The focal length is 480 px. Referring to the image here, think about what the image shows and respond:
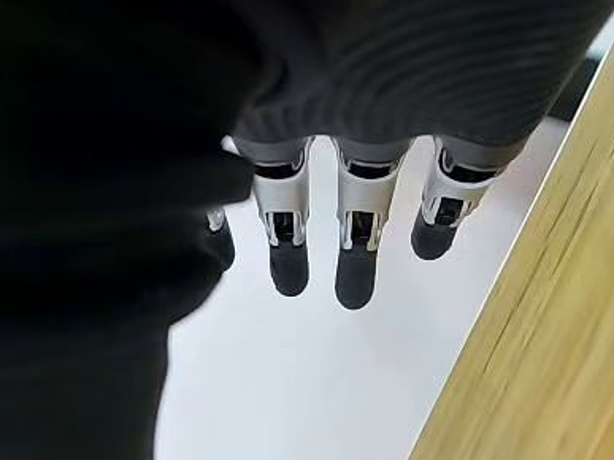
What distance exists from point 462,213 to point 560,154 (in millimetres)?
98

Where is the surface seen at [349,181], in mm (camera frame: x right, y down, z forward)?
(11, -12, 128)

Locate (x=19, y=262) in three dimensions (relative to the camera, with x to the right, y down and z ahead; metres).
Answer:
(-0.027, 0.003, 0.046)

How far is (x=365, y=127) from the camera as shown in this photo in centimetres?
8.0

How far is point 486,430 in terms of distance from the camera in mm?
182

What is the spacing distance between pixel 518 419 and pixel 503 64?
0.521 feet

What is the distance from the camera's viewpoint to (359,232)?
142 mm

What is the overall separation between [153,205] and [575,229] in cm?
18.6

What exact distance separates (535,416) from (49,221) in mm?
188

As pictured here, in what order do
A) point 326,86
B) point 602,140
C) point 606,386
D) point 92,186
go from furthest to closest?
point 602,140 → point 606,386 → point 326,86 → point 92,186

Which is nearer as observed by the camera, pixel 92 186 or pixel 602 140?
pixel 92 186

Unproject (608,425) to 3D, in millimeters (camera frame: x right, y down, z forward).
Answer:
(110, 71, 162)

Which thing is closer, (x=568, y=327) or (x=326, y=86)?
(x=326, y=86)

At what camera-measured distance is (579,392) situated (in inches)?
6.78

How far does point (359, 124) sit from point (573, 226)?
0.15m

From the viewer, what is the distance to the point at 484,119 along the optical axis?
0.08 metres

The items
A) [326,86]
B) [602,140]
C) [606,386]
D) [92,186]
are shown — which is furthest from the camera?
[602,140]

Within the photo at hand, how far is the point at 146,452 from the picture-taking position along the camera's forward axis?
0.06 meters

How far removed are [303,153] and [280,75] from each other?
0.06 meters

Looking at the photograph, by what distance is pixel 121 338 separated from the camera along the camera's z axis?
52mm

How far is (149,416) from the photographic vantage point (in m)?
0.06

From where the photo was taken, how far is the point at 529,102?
7.7 cm

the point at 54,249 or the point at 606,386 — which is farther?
the point at 606,386
